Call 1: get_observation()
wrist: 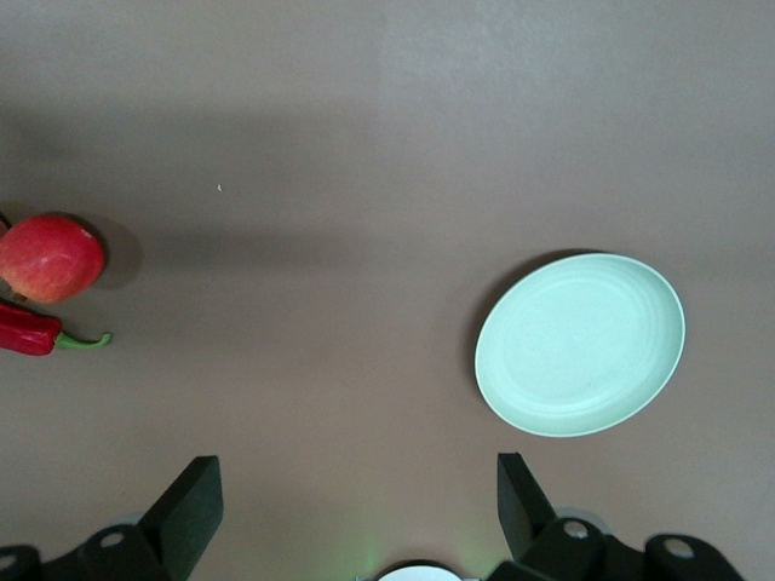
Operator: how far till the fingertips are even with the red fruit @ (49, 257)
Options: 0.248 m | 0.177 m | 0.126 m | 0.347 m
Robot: 0.248 m
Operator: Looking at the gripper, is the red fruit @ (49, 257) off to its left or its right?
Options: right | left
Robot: left
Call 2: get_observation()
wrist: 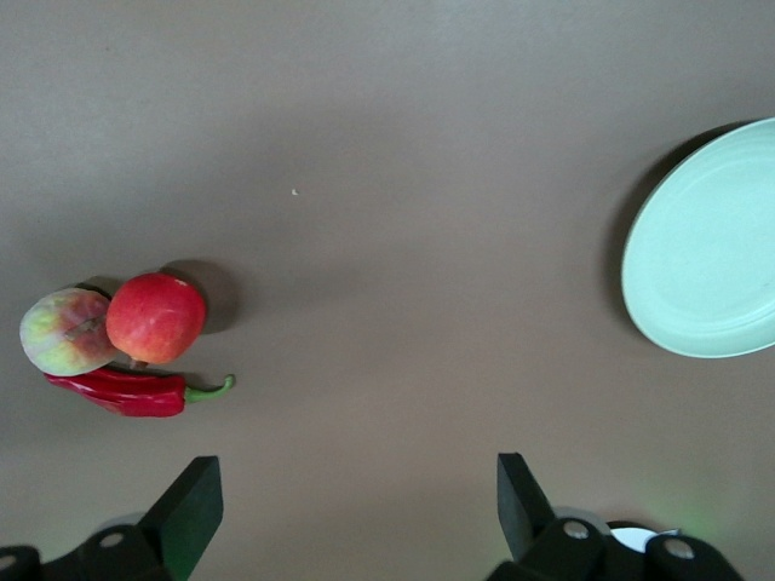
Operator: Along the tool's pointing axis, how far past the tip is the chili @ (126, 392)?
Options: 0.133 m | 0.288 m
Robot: 0.288 m
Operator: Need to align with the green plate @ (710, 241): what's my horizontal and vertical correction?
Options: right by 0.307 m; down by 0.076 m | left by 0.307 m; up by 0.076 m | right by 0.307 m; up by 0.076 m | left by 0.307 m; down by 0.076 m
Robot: right by 0.307 m; up by 0.076 m
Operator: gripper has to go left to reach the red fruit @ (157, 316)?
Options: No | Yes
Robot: Yes
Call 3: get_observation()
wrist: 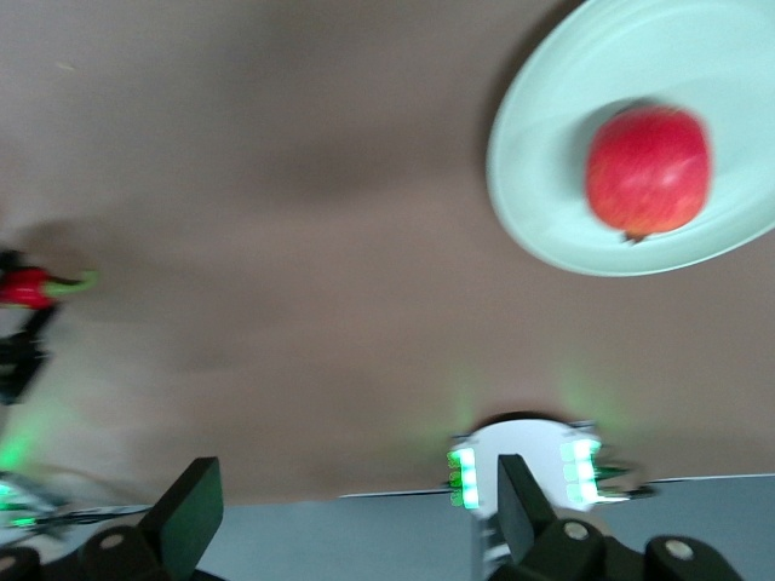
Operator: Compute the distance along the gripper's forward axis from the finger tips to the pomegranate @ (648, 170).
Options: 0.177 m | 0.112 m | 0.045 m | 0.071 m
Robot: 0.112 m
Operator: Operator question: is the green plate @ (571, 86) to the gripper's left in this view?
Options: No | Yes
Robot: No
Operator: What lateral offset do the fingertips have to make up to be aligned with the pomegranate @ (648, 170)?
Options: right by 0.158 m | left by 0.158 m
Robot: right by 0.158 m
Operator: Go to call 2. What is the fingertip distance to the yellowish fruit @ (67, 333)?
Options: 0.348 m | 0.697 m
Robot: 0.348 m
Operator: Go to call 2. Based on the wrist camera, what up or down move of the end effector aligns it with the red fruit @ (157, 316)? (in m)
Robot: up by 0.014 m
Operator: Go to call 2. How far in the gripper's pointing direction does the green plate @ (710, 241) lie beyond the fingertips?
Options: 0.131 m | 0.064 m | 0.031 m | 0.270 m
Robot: 0.270 m
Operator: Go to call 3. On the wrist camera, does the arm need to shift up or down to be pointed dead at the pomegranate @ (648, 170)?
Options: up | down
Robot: up
